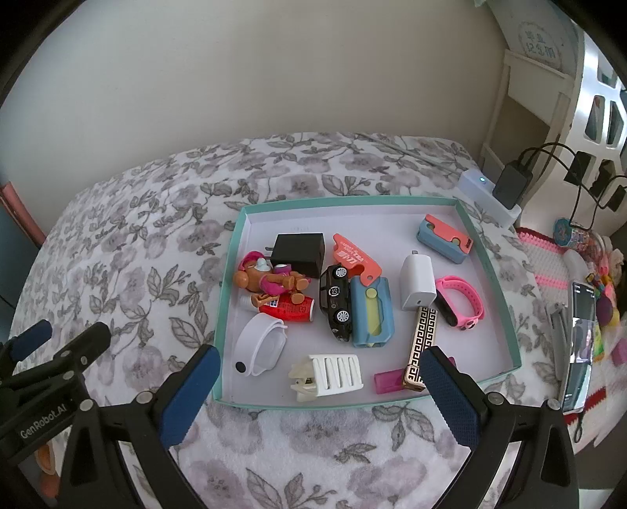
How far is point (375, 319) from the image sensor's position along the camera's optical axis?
8.42 inches

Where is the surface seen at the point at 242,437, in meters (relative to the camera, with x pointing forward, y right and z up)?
(0.180, -0.070, -0.150)

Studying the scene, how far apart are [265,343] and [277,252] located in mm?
95

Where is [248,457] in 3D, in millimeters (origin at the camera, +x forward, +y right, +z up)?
(169, -64, -167)

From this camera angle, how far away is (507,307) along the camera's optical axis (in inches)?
7.65

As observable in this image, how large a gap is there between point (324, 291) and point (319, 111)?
0.431 metres

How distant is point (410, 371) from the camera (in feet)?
0.584

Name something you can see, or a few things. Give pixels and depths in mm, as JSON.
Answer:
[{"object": "wall", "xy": [274, 70], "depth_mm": 361}]

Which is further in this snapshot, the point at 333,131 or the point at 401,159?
the point at 333,131

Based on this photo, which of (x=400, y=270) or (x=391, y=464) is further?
(x=400, y=270)

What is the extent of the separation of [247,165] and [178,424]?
1.411ft

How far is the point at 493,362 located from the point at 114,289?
1.692 feet

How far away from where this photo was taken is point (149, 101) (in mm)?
372

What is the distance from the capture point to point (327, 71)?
14.26 inches

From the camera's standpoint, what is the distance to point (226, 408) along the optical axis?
19.5 centimetres

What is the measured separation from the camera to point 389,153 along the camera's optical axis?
1.290 feet

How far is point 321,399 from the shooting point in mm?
197

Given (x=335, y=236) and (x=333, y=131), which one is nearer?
(x=335, y=236)
